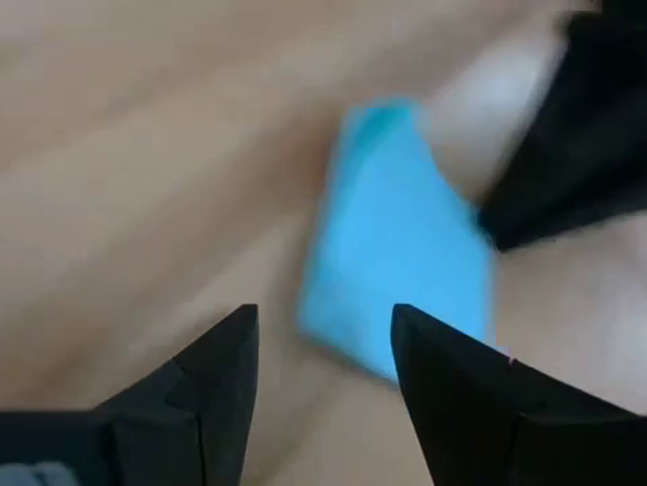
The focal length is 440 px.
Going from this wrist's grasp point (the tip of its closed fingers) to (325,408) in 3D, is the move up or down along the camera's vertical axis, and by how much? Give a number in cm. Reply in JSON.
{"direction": "down", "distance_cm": 2.7}

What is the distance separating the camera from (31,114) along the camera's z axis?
0.097 m

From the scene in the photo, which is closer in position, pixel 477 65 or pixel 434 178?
pixel 434 178

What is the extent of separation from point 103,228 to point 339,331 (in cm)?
7.1

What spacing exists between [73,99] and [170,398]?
0.084 metres

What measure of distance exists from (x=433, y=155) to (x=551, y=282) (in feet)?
0.264

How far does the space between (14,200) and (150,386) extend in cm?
6.0

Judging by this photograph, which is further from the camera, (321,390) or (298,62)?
(298,62)

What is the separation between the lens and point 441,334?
0.289 feet

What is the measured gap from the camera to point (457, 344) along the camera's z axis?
0.083m

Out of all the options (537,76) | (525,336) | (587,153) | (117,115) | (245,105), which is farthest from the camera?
(537,76)

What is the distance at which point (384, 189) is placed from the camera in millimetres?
152

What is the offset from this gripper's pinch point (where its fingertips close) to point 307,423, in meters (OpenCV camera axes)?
(-0.004, 0.029, 0.008)

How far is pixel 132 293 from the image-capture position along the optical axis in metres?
0.100

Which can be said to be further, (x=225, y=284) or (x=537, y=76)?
(x=537, y=76)

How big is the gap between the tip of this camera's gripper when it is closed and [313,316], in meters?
0.017

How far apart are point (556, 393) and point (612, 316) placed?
190 millimetres

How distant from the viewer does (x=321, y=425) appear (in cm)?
11.9

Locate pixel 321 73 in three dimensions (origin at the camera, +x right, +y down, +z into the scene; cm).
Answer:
(-0.1, -6.0, 15.6)

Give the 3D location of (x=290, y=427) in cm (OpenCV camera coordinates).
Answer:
(-0.9, 4.8, 11.4)

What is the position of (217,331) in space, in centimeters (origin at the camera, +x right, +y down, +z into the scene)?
(-2.1, 1.8, 8.6)

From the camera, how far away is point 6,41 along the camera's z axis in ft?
0.322

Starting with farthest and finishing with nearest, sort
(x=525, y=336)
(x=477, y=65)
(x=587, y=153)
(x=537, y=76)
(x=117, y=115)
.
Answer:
(x=537, y=76)
(x=477, y=65)
(x=525, y=336)
(x=587, y=153)
(x=117, y=115)

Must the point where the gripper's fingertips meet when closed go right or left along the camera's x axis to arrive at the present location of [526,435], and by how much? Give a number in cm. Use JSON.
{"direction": "right", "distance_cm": 2.6}

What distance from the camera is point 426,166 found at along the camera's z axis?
0.554 feet

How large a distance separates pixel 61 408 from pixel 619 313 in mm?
244

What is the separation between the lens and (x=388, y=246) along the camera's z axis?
149mm
